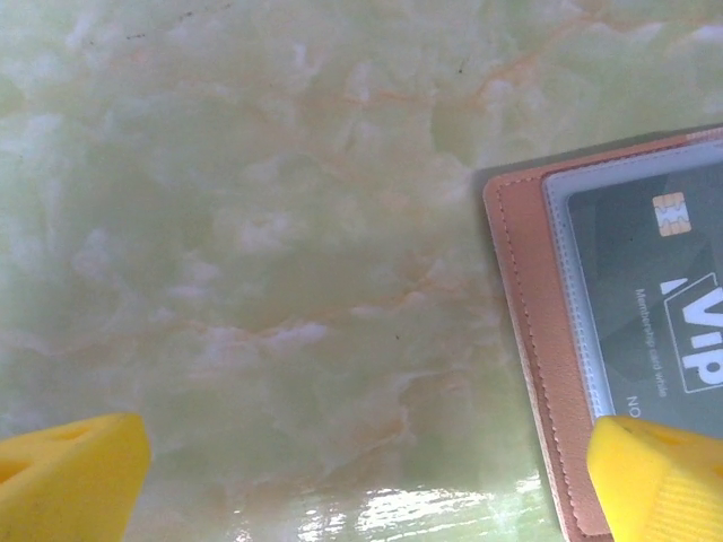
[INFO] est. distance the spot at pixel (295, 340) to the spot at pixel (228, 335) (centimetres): 1.9
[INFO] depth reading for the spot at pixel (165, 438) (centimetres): 12.6
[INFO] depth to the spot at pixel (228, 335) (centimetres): 12.7
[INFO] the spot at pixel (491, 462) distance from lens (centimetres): 12.5
